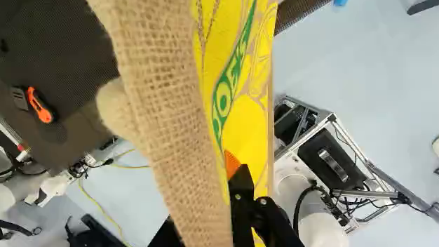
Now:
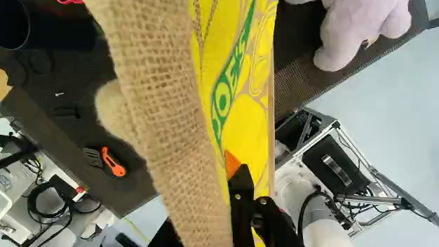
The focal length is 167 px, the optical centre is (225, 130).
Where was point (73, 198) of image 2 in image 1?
[17, 158]
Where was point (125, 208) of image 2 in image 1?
[59, 163]
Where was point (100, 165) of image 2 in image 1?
[26, 108]
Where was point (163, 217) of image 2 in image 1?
[131, 199]
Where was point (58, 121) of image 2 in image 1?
out of view
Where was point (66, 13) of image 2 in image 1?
out of view
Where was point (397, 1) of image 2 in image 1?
out of view
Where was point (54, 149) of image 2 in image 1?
out of view
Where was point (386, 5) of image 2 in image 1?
out of view
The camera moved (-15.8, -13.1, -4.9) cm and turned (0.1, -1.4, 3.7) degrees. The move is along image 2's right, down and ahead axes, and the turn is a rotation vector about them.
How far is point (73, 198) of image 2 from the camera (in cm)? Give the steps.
Match in image 1: (17, 158)
Lens distortion: too large to triangulate
Depth by eye: about 71.7 cm
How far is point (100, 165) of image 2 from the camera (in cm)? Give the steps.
Match in image 1: (26, 108)
Lens distortion: too large to triangulate
Depth by eye: about 50.0 cm
